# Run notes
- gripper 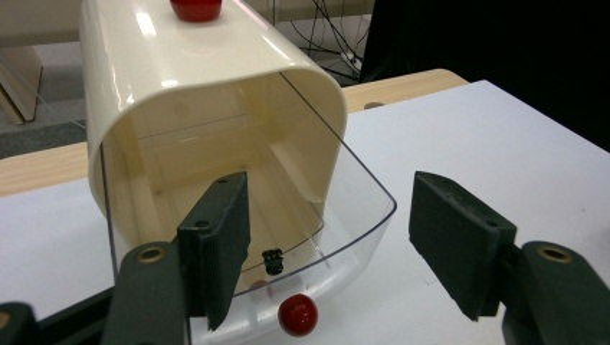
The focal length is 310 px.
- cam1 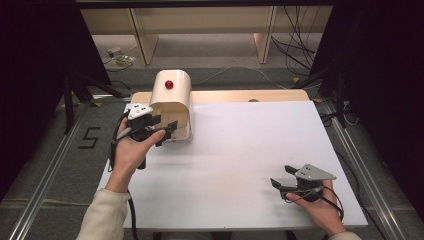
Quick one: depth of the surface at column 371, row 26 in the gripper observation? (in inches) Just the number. 58.0
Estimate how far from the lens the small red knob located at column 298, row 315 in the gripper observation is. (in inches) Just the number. 5.1
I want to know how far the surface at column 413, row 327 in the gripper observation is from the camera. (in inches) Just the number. 10.8
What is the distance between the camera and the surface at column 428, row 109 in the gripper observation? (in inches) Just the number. 20.6
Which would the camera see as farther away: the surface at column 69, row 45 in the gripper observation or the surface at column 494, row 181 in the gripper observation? surface at column 69, row 45 in the gripper observation
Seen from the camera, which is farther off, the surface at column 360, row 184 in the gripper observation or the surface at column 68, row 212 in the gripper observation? surface at column 68, row 212 in the gripper observation
